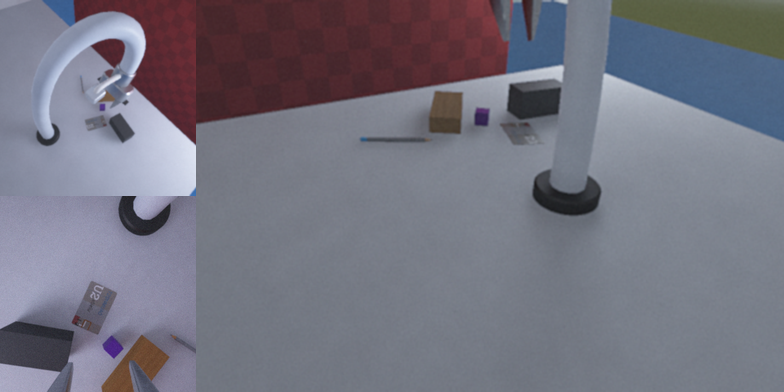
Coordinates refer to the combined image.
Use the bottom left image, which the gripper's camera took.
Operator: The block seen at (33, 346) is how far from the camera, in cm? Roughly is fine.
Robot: Approximately 23 cm.
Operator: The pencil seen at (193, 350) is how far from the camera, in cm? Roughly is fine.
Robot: Approximately 30 cm.
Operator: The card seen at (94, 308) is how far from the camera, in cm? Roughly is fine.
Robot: Approximately 29 cm.
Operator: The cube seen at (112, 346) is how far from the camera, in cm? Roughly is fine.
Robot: Approximately 27 cm.
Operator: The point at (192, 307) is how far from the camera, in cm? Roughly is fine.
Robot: Approximately 30 cm.
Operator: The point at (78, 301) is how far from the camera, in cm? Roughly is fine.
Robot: Approximately 28 cm.
